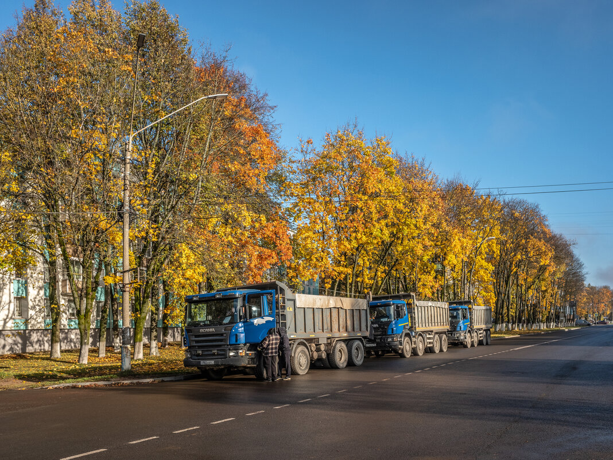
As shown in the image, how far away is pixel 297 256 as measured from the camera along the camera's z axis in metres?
36.6

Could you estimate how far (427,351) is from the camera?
118ft

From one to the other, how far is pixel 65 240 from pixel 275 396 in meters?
13.4

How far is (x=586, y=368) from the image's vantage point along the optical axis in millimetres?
20535

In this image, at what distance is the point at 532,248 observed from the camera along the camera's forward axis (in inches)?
2566

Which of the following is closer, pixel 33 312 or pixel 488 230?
pixel 33 312

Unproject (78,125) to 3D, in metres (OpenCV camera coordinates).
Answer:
(-8.55, -3.93, 22.89)

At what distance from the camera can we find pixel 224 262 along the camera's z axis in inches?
1071

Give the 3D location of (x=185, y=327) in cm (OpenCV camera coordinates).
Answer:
(-393, 316, 1966)

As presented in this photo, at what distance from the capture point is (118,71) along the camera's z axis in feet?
77.6

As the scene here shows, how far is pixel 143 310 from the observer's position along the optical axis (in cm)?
2701

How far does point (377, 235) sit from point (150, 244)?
15.7 meters

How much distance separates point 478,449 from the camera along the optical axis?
26.2 feet

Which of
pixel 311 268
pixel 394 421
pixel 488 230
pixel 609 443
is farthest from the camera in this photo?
pixel 488 230

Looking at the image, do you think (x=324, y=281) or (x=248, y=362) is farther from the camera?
(x=324, y=281)

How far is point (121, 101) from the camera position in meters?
23.5

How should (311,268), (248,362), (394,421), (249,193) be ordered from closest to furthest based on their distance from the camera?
1. (394,421)
2. (248,362)
3. (249,193)
4. (311,268)

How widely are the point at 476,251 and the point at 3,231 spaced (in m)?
41.1

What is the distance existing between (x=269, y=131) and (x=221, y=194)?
25.3 ft

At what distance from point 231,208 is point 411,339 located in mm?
11411

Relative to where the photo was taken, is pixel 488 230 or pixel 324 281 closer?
pixel 324 281

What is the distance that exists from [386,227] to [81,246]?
21001 mm

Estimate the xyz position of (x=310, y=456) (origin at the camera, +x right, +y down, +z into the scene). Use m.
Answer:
(0.06, 2.88, 7.69)
